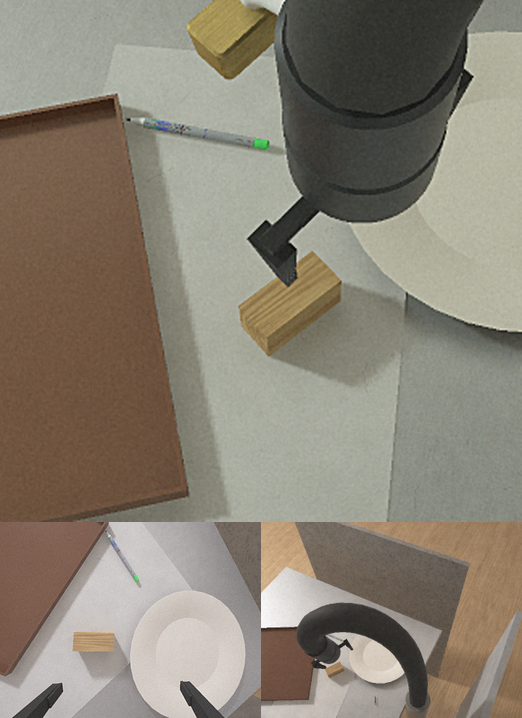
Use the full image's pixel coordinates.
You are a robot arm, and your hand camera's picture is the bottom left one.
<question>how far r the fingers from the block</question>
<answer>11.0 cm</answer>
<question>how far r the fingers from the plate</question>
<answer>19.9 cm</answer>
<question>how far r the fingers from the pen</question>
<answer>21.9 cm</answer>
